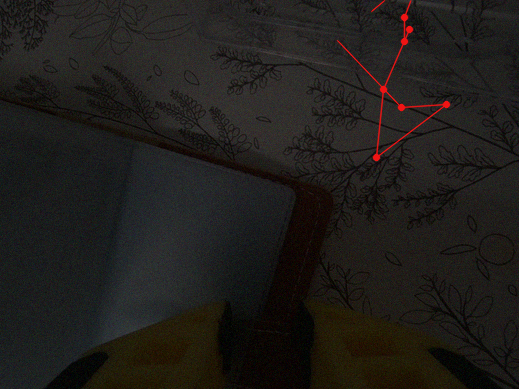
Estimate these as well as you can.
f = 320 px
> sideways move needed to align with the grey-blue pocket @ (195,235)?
0.9 inches left
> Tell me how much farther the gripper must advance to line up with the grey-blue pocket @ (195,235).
Roughly 0.6 inches
